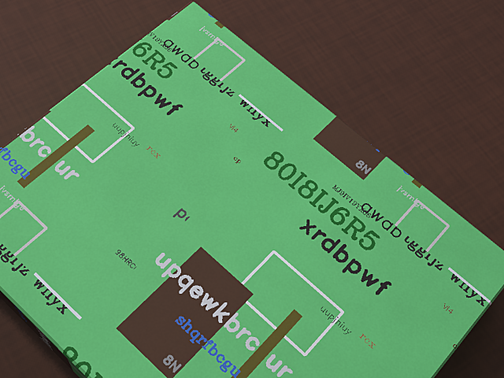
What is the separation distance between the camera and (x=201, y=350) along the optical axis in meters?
0.23

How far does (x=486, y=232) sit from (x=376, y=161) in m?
0.05

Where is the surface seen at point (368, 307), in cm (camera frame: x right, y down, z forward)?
(3.7, 3.8, 23.6)

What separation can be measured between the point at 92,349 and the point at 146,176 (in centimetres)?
6.0

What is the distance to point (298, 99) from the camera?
26.8cm

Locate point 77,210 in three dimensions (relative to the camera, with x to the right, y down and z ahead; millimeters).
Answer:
(-56, 7, 240)

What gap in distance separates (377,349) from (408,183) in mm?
60

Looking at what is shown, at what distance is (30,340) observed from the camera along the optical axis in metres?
0.24

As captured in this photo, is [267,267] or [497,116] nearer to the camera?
[267,267]

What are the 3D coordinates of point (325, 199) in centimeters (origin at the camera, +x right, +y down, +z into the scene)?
(2.5, 0.4, 25.2)

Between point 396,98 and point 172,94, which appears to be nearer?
point 172,94

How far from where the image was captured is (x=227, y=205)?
0.25m

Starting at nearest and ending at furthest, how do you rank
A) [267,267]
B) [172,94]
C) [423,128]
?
1. [267,267]
2. [172,94]
3. [423,128]

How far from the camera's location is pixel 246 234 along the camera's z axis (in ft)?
0.80

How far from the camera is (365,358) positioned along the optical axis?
0.23 metres

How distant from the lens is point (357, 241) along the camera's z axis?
246 millimetres

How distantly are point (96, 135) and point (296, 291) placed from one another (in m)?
0.09

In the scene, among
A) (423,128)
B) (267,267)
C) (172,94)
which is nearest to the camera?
(267,267)

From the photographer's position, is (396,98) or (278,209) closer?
(278,209)

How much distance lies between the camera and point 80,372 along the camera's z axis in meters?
0.22

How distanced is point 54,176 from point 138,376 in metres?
0.07

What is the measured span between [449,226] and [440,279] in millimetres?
20

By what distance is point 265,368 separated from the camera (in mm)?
224
